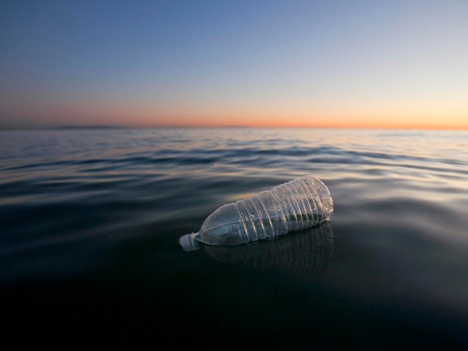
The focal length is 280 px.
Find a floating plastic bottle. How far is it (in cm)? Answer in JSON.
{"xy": [265, 214], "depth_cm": 34.4}
